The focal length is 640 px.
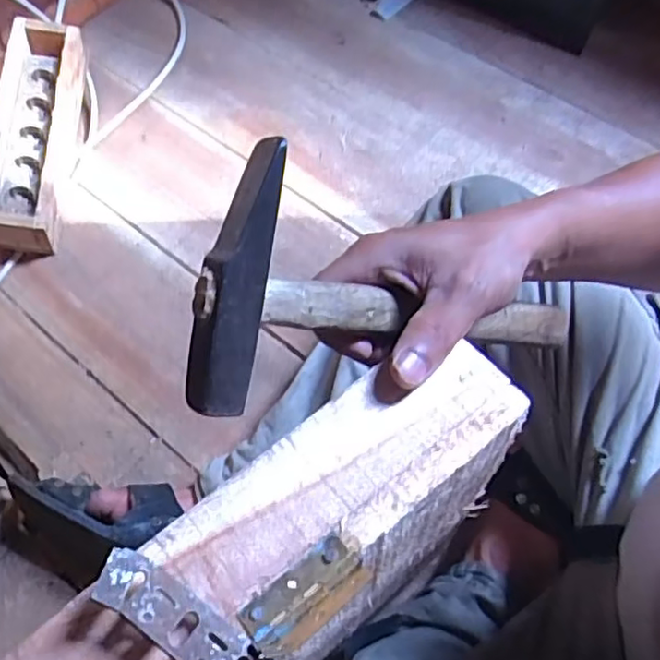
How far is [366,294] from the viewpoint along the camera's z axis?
0.31 meters

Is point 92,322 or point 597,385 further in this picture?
point 92,322

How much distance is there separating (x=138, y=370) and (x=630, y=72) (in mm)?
734

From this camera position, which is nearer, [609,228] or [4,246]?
[609,228]

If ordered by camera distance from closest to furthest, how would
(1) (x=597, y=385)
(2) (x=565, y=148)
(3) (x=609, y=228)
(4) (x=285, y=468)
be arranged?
(4) (x=285, y=468) < (3) (x=609, y=228) < (1) (x=597, y=385) < (2) (x=565, y=148)

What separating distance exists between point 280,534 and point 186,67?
0.85 m

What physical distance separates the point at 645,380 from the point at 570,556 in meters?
0.16

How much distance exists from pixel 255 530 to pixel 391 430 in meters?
0.07

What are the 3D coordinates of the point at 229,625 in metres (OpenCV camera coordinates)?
(-0.039, 0.114, 0.244)

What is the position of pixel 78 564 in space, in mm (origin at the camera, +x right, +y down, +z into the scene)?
(-246, 229, 610)

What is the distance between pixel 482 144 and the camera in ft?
2.82

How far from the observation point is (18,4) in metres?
0.91

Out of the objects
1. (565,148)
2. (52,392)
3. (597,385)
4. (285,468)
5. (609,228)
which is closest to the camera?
(285,468)

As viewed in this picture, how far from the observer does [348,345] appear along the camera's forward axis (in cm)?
32.5

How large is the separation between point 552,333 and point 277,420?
29.5cm

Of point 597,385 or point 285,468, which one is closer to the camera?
point 285,468

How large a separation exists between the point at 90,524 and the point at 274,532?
1.187 feet

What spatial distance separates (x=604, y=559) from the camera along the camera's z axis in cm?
48.4

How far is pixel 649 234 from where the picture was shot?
1.291 ft

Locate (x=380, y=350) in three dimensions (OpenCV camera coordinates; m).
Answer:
(0.026, 0.011, 0.332)

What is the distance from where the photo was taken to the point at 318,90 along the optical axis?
91.7 centimetres

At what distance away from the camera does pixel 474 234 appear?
32.1cm

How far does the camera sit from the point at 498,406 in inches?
11.32
